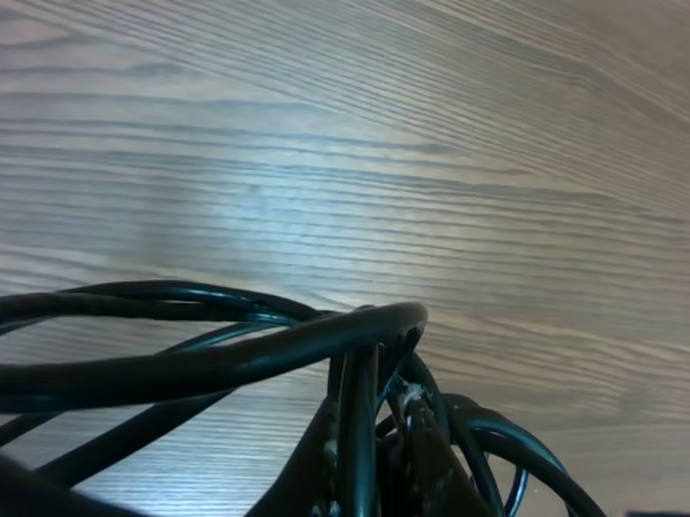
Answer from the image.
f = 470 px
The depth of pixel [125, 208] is 282 mm.
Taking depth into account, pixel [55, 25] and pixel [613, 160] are 412 mm apart.
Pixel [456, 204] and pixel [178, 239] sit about 193 mm from each other.
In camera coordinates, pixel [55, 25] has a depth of 267 mm.
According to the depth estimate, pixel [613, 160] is 388 mm from the camera.
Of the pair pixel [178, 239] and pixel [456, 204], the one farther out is pixel [456, 204].
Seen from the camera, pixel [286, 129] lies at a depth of 306 mm.
